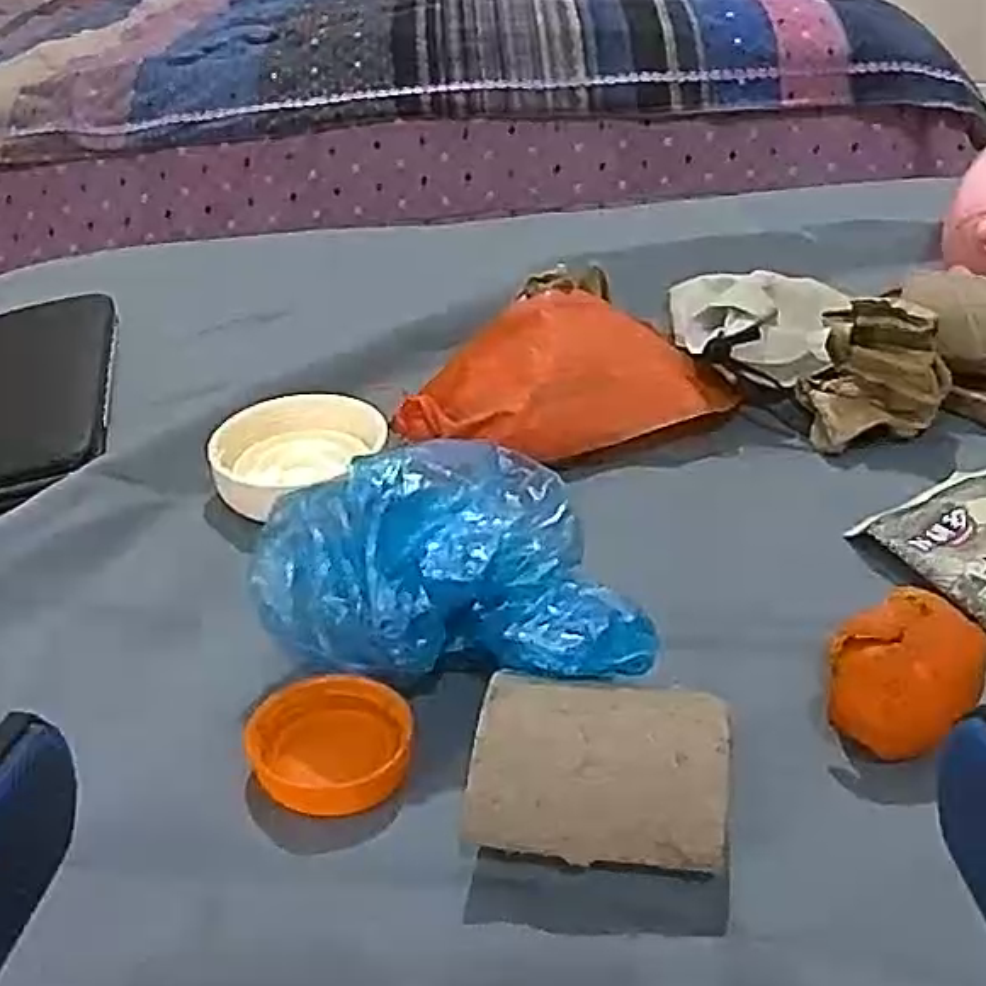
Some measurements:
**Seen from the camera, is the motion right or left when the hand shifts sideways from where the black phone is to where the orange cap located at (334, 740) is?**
Right

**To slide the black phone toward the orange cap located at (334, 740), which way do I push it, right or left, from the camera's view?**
Right

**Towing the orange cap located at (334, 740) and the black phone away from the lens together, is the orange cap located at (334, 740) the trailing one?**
Yes

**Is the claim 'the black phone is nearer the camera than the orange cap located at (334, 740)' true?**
No

